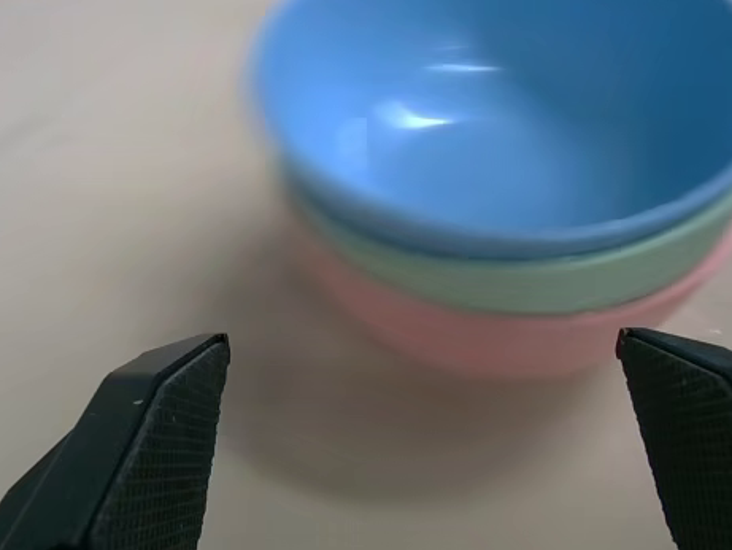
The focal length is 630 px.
(1) Distance of the green bowl near (558, 275) relative to the surface at (683, 385)?
Solution: 46 millimetres
(2) Depth estimate for the surface at (683, 385), please.
Solution: 83 millimetres
(3) Tell me which of the green bowl near (558, 275) and the surface at (272, 83) sits nearer to the lens.
Solution: The green bowl near (558, 275)
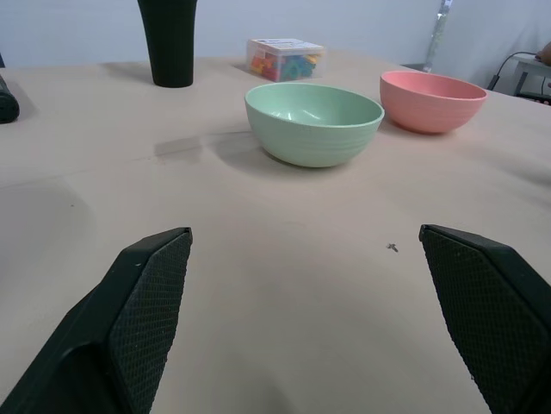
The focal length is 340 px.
(4) Distance of the surface at (426, 216) relative to the surface at (331, 123)?
Solution: 155 millimetres
(5) Depth estimate for the surface at (292, 310), please.
Solution: 186 millimetres
(6) Tell me which of the surface at (250, 268) and the surface at (308, 128) sits nearer to the lens.
Solution: The surface at (250, 268)
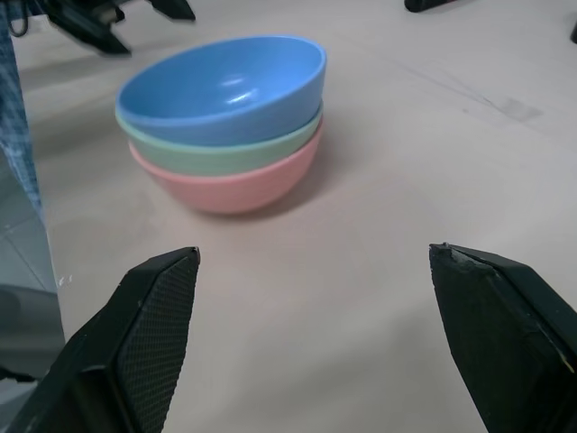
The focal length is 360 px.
(7) Distance of the pink bowl near (229, 188) relative to the surface at (272, 76)?
Solution: 116 millimetres
(8) Depth estimate for the pink bowl near (229, 188), please.
Solution: 212 millimetres
(9) Tell me which of the surface at (163, 331) and the surface at (213, 56) sits nearer to the lens.
Solution: The surface at (163, 331)
